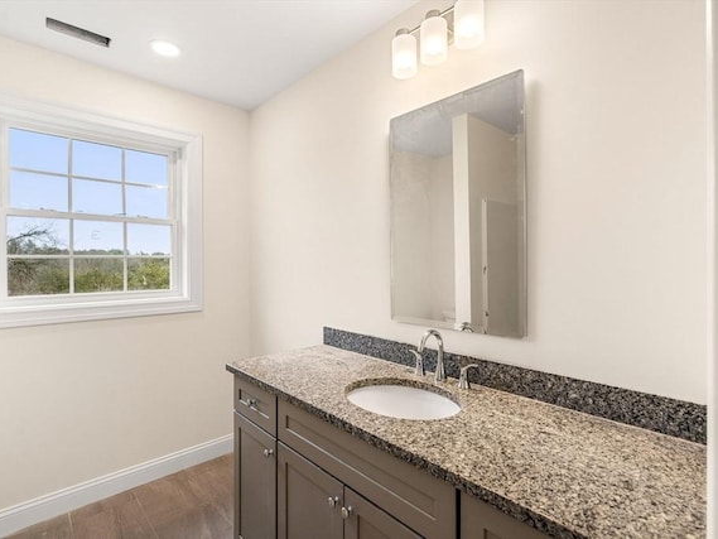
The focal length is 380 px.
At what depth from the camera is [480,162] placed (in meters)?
1.46

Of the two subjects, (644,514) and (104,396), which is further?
(104,396)

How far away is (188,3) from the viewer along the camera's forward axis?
1.65 metres

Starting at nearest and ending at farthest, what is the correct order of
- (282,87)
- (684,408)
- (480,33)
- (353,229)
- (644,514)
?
(644,514), (684,408), (480,33), (353,229), (282,87)

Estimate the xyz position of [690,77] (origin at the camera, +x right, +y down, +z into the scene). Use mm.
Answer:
(888, -514, 1006)

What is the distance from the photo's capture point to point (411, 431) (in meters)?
1.05

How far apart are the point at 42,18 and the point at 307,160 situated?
1367 mm

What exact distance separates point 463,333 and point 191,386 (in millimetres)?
1948

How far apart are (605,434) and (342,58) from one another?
2.03 meters

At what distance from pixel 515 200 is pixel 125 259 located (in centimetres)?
233

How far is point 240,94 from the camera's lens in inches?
99.2

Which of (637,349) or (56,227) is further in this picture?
(56,227)

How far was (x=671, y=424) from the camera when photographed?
1.03 meters

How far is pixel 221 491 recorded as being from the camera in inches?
89.3

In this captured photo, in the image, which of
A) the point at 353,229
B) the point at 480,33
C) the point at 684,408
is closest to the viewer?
the point at 684,408

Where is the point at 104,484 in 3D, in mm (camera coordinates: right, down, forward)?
(-1487, 1251, 2195)

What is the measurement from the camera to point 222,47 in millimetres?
1979

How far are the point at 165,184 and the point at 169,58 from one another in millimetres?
822

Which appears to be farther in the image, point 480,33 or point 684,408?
point 480,33

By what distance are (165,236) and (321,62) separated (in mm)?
1531

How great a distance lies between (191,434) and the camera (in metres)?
2.56

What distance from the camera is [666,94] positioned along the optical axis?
105cm

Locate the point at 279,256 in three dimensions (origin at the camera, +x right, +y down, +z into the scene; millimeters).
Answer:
(-535, -85, 2528)
